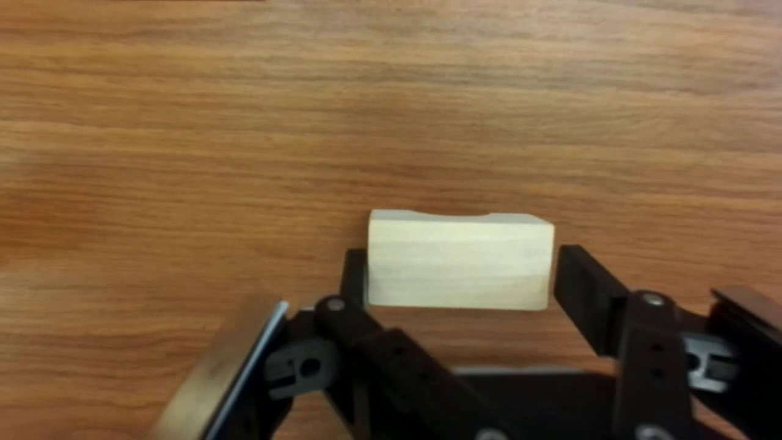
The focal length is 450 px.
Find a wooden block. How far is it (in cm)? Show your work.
Location: (449, 260)
Opposite edges: (368, 257), (552, 262)
Apparent size = √((552 − 368)² + (262 − 257)²) = 184 px
Actual size ≈ 6.4 cm
Depth = focal length × actual size ÷ apparent size = 450 × 6.4 ÷ 184 = 15.7 cm
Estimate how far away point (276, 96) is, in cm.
17.3
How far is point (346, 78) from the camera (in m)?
0.171
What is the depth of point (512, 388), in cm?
9.1
